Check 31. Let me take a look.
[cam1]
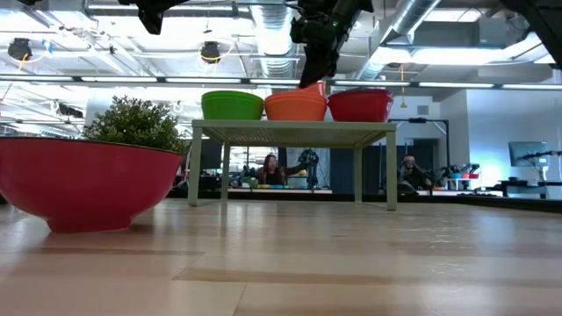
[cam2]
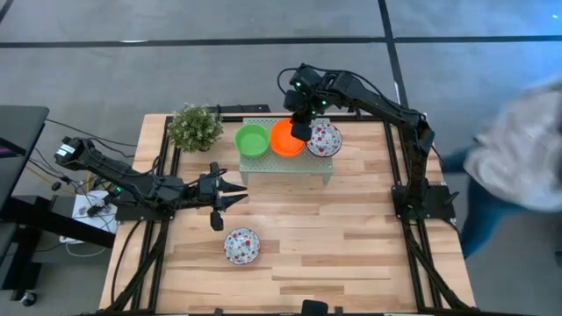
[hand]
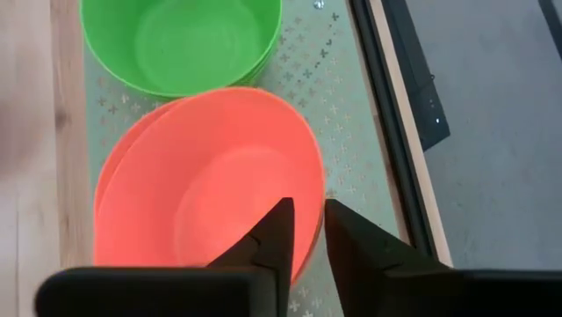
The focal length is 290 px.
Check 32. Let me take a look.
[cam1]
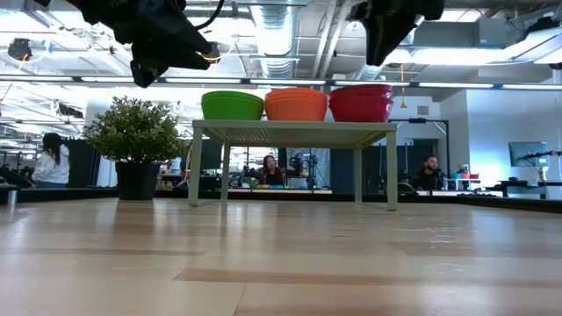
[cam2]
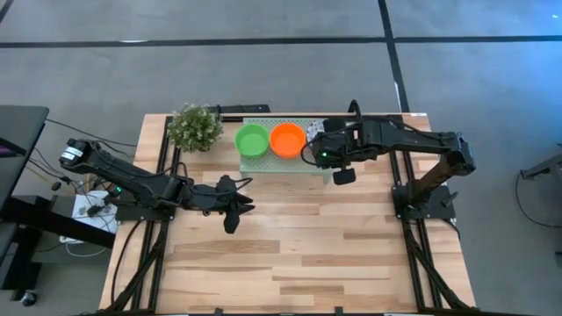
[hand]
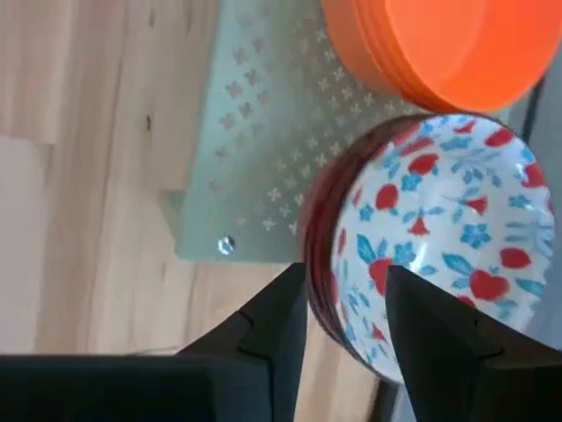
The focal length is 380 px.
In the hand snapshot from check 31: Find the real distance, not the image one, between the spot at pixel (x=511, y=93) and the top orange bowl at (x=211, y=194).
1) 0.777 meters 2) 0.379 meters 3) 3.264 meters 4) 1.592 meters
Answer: 4) 1.592 meters
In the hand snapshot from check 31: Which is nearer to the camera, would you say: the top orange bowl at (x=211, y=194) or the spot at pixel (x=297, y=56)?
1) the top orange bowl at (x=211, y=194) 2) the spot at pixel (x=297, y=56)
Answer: 1) the top orange bowl at (x=211, y=194)
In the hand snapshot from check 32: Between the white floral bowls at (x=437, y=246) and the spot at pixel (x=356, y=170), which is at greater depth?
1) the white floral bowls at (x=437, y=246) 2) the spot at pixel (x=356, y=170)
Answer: 1) the white floral bowls at (x=437, y=246)
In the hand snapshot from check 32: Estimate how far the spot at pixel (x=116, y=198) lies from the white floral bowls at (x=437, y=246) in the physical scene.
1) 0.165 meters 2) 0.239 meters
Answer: 2) 0.239 meters
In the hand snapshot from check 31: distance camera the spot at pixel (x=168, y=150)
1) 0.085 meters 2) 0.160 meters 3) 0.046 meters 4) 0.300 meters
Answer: 2) 0.160 meters
